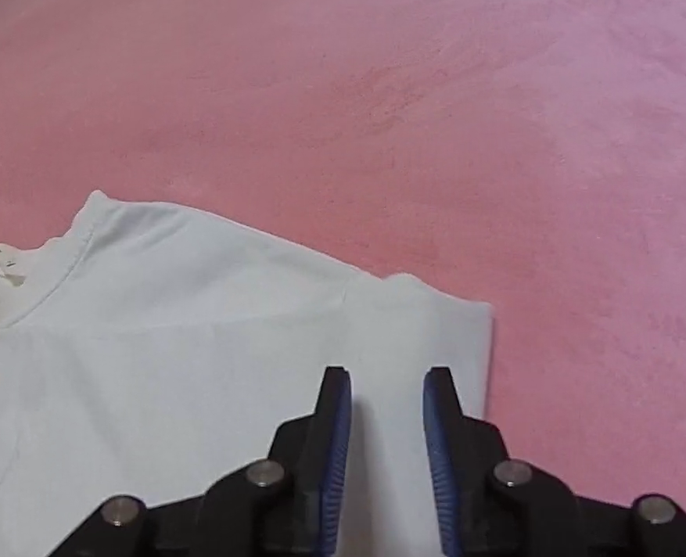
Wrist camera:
Determine whether the spot at (378, 222) is located at a distance greater than 12 inches from the camera. Return JSON.
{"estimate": false}
Determine whether the spot at (365, 340) is located at a distance greater than 3.2 inches from the camera. Return JSON.
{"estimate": true}
Determine whether the spot at (527, 548) is located at a distance greater than 2 inches from the camera. Return JSON.
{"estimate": true}
Determine whether the spot at (460, 159) is located at a distance greater than 10 inches from the camera. Return JSON.
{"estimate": false}
Determine whether the spot at (355, 179) is located at a distance greater than 4 inches from the camera. Return JSON.
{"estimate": true}
Determine whether the spot at (116, 398) is located at a distance greater than 4 inches from the camera. Return JSON.
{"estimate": true}
From the camera, how far is the spot at (138, 447), in inches? Return JSON.
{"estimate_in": 6.5}
